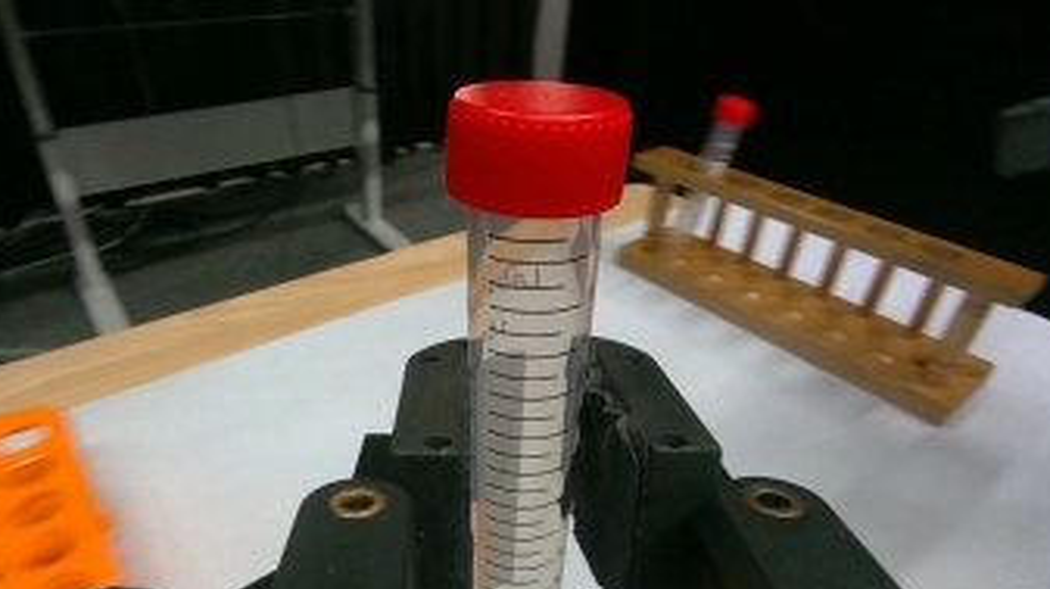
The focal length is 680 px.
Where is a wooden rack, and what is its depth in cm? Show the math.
Location: (917, 369)
Edge pixels: (645, 232), (970, 342)
Span in the image = sqrt((970 - 645)^2 + (342 - 232)^2) = 343 px
True span ≈ 21.3 cm
Distance = focal length * true span / span in the image = 680 * 21.3 / 343 = 42.2 cm
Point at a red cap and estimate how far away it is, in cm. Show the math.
Location: (537, 132)
Edge pixels: (447, 149), (627, 149)
Span in the image = 627 - 447 = 180 px
True span ≈ 1.7 cm
Distance = focal length * true span / span in the image = 680 * 1.7 / 180 = 6.4 cm
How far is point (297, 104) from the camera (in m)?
1.701
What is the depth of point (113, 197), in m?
1.969
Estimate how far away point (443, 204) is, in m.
2.159
